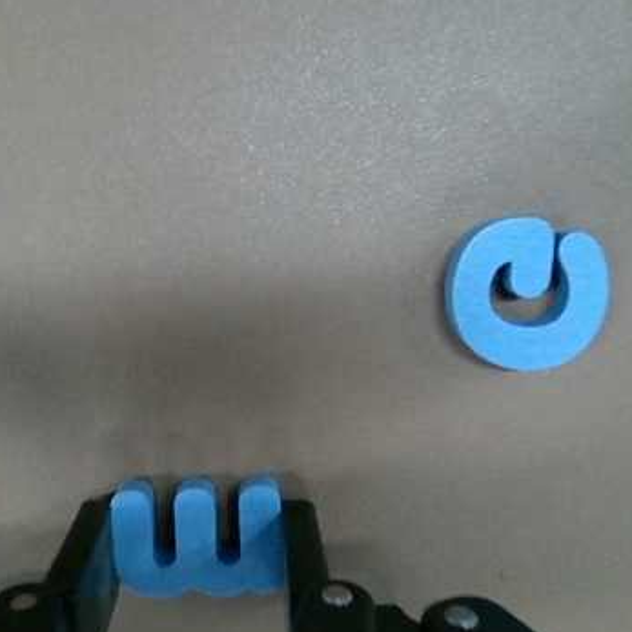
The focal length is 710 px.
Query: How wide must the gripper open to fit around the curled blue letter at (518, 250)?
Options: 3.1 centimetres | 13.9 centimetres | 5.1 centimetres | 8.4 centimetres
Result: 3.1 centimetres
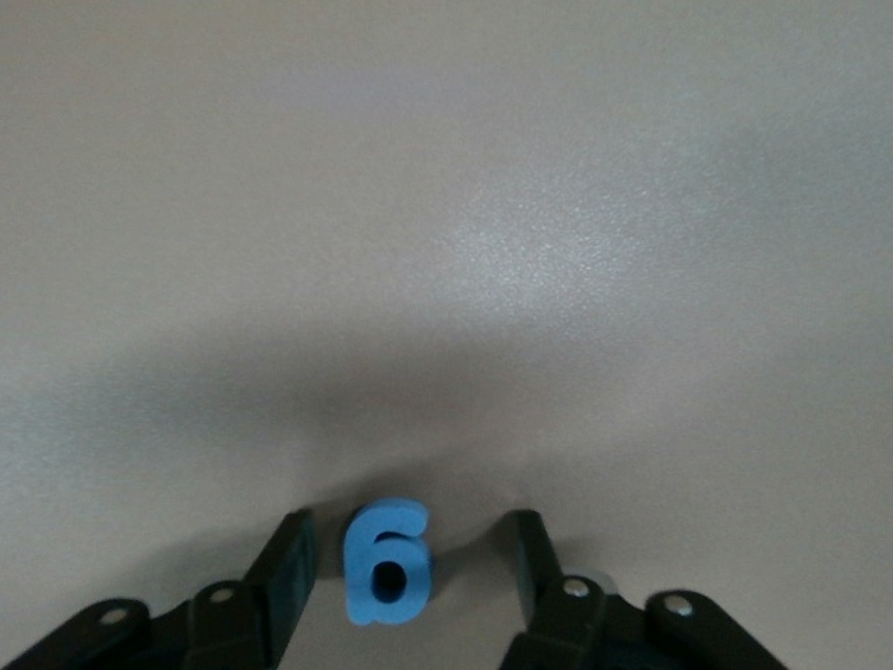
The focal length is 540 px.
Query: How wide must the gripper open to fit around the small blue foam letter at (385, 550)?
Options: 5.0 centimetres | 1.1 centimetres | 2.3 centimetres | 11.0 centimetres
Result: 2.3 centimetres
